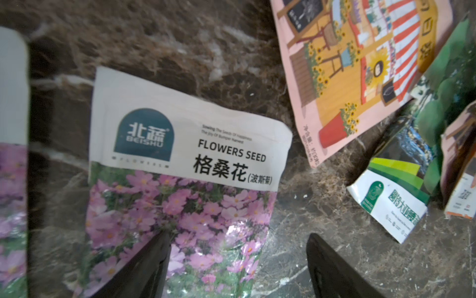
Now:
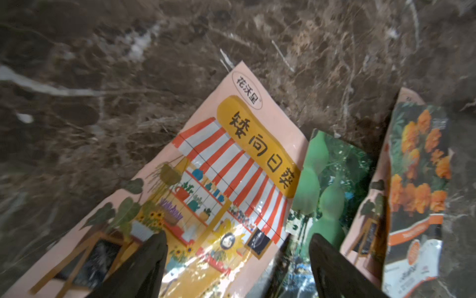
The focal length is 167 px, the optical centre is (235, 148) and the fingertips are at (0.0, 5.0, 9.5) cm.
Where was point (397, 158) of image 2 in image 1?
out of view
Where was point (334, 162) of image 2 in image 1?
[463, 56]
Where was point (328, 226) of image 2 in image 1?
[436, 112]
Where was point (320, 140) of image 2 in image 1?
[463, 29]
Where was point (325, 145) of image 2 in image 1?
[466, 35]
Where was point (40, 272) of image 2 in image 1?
out of view
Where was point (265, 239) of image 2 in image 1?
[393, 93]
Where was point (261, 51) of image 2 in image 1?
out of view
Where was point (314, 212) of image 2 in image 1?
[434, 91]
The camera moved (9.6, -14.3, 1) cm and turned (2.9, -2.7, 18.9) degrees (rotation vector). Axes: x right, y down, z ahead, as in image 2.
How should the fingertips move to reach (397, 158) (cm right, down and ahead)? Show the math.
In image 1: out of view, so can't triangulate
Depth by eye ≈ 13.6 cm
Right of the camera = (x - centre x) × depth / focal length = (397 - 235) × 13.6 / 167 = 13.2 cm
Down from the camera = (y - centre y) × depth / focal length = (158 - 148) × 13.6 / 167 = 0.8 cm
From the fingertips = (right, down, depth) - fingertips = (13.2, 0.8, 13.6) - (0.0, 5.0, 9.5) = (13.2, -4.2, 4.1) cm
Between the fingers? no
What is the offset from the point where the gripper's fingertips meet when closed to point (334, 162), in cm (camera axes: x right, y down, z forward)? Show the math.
In image 1: (463, 56)
Lens distortion: small
Without the rotation = (463, 56) rotated by (-2.9, 2.7, -18.9) degrees = (434, -10)
Parallax in y = -10 - 162 = -172 px
Pixels from centre = -10 - 148 = -158 px
Depth = (focal length × move down - pixels from centre × move ahead) / parallax = (167 × (-14.3) - (-158) × 1) / (-172) = (-2388.1 - (-158)) / (-172) = -2230.1 / (-172) = 13.0 cm
Right of the camera = (x - centre x) × depth / focal length = (334 - 235) × 13.0 / 167 = 7.7 cm
Down from the camera = (y - centre y) × depth / focal length = (162 - 148) × 13.0 / 167 = 1.1 cm
From the fingertips = (right, down, depth) - fingertips = (7.7, 1.1, 13.0) - (0.0, 5.0, 9.5) = (7.7, -3.9, 3.5) cm
Between the fingers? no
